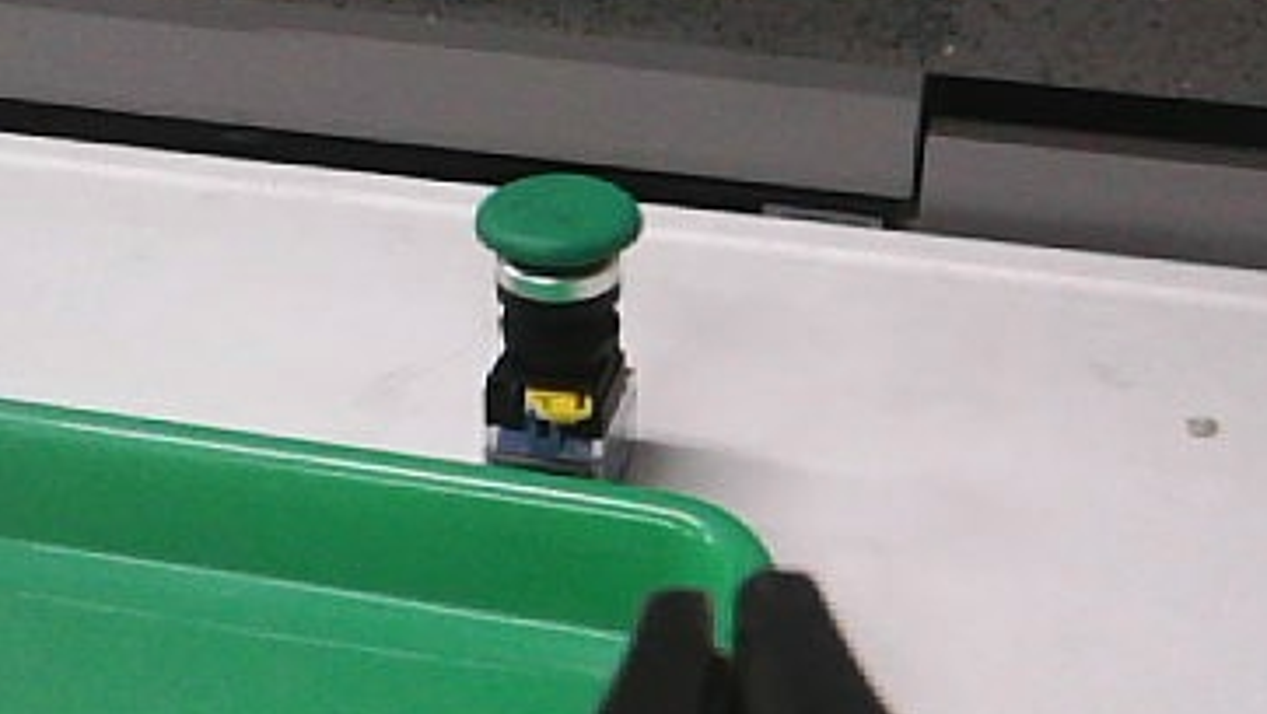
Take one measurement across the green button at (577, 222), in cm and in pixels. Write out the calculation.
True size ≈ 3.6 cm
Endpoints: (477, 222), (638, 222)
Size in pixels = 638 − 477 = 161 px
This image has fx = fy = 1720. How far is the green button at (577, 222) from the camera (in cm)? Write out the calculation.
Distance = focal length × true size ÷ size in pixels = 1720 × 3.6 ÷ 161 = 38.5 cm
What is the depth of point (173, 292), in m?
0.506
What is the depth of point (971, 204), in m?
0.554
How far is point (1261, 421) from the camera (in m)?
0.465
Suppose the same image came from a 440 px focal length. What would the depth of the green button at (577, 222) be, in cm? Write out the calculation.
Distance = focal length × true size ÷ size in pixels = 440 × 3.6 ÷ 161 = 9.8 cm
